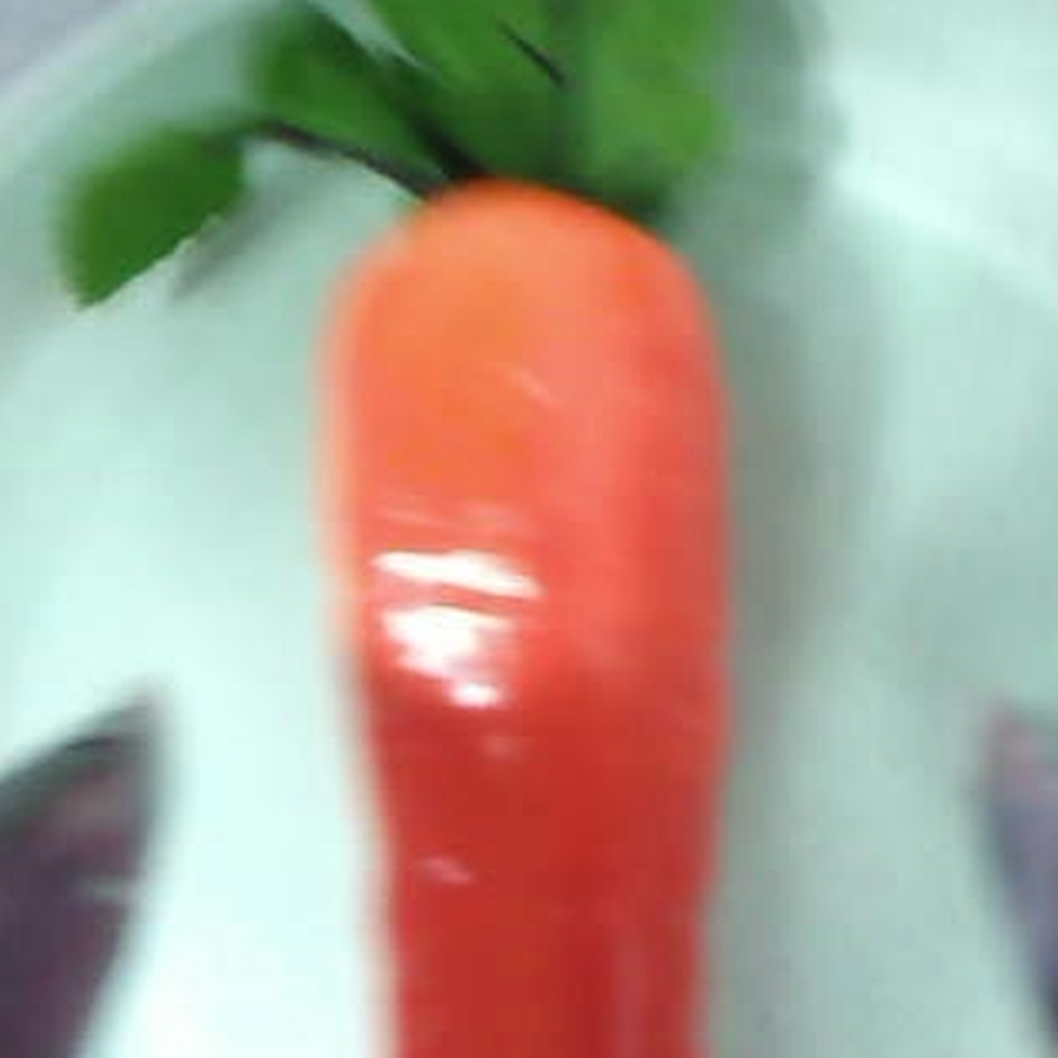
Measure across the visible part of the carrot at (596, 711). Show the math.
True span ≈ 3.3 cm
Edges: (365, 714), (724, 710)
Apparent span = √((724 - 365)² + (714 - 710)²) = 359 px
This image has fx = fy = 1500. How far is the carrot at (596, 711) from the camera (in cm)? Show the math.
Depth = focal length · true span / apparent span = 1500 · 3.3 / 359 = 13.8 cm
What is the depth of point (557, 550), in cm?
13.5
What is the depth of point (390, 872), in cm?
13.7
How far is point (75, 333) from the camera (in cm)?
19.8
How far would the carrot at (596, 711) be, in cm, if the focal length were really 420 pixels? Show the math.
Depth = focal length · true span / apparent span = 420 · 3.3 / 359 = 3.9 cm
